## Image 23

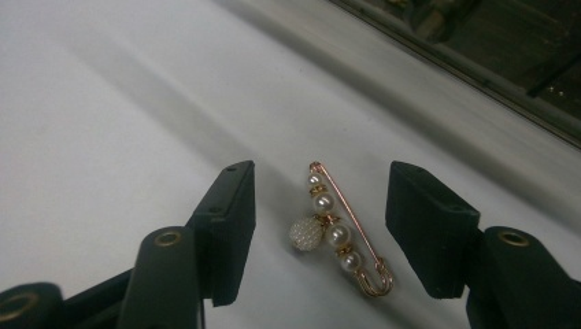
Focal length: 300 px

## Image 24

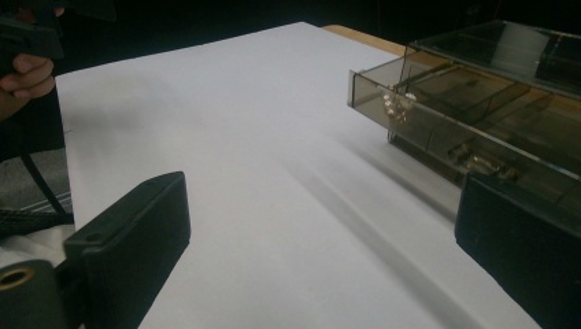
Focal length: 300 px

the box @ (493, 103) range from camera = 21.8 centimeters.
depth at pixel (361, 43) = 57.5 centimeters.
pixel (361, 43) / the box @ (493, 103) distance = 40.5 centimeters.
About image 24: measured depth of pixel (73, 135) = 34.6 centimeters.
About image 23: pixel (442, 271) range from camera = 7.1 centimeters.
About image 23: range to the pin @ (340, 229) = 11.2 centimeters.
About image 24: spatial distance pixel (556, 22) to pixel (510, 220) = 194.8 centimeters.
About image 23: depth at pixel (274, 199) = 12.3 centimeters.
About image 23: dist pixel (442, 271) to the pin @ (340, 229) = 4.5 centimeters.
